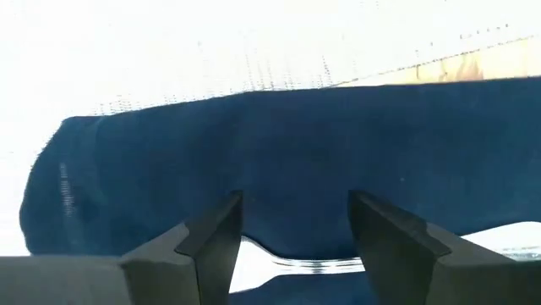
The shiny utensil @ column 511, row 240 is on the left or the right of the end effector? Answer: Right
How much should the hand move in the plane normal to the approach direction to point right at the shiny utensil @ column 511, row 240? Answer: Right: 9.8cm; down: 2.2cm
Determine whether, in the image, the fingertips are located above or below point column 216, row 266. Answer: Above
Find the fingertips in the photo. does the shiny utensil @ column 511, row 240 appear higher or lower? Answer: Lower
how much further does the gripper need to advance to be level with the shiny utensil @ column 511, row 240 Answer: 0.6cm
